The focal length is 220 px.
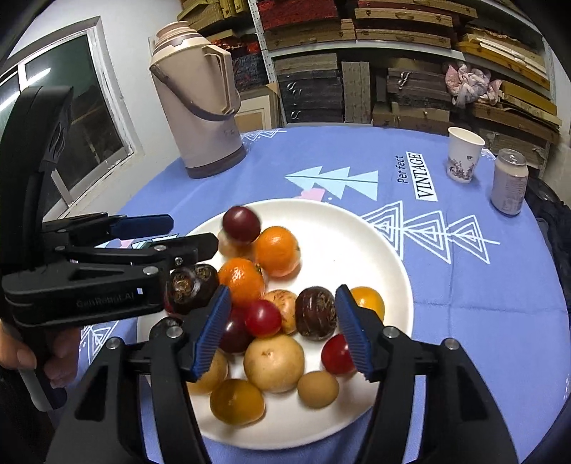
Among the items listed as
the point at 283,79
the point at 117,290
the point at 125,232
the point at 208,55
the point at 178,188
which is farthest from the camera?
the point at 283,79

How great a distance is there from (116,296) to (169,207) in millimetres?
372

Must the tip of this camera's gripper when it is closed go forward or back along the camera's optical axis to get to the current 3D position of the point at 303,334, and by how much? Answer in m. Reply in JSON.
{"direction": "forward", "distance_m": 0.020}

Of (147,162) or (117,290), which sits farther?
(147,162)

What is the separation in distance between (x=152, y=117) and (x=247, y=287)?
4.982 feet

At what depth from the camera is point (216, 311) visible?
9.7cm

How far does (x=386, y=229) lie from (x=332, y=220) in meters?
0.072

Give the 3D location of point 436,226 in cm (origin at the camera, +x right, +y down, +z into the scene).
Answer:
(19.7, -1.1, 22.9)

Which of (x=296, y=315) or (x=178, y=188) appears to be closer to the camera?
(x=296, y=315)

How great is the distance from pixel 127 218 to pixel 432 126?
1.345 metres

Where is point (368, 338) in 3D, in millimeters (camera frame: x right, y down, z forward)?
(34, 41, 75)

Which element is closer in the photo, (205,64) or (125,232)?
(125,232)

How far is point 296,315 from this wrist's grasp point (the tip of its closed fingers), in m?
0.034

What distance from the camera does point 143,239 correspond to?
1.106 ft

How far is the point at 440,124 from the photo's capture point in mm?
855

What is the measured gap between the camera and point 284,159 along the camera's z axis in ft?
1.436

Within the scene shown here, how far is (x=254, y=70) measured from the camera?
115.0cm

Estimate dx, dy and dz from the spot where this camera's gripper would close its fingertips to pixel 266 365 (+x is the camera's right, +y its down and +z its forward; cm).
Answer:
(-1.2, 4.9, -0.3)

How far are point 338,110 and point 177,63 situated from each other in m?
1.092

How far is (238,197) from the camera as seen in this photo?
1.198 feet

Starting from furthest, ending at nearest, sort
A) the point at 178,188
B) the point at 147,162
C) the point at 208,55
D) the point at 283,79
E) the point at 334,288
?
the point at 147,162
the point at 283,79
the point at 178,188
the point at 208,55
the point at 334,288

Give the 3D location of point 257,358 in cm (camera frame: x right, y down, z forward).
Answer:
(-1.6, 8.3, 13.0)

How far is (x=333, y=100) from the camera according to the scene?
1105mm

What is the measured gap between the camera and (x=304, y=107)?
1.205 meters

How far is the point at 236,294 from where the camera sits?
176mm

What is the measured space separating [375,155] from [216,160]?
336 millimetres

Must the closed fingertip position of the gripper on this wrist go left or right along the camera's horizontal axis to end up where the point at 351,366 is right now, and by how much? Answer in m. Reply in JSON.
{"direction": "right", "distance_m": 0.047}
